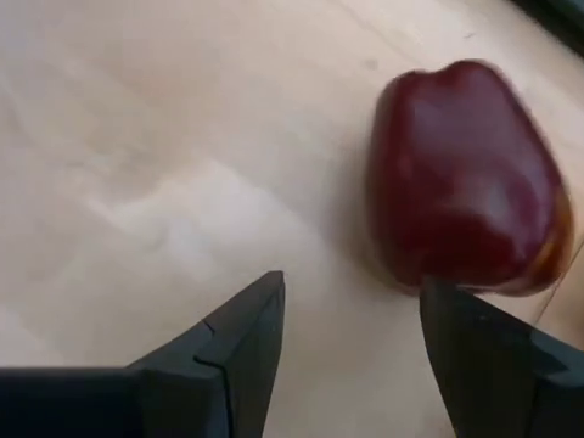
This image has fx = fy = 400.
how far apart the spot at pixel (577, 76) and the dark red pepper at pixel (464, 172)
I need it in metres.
0.132 m

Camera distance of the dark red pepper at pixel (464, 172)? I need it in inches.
4.7 in

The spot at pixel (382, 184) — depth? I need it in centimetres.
12.8 cm

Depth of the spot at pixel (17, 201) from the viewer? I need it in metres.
0.163 m

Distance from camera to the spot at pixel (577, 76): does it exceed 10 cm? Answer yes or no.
yes

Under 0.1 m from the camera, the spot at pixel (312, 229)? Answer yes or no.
no

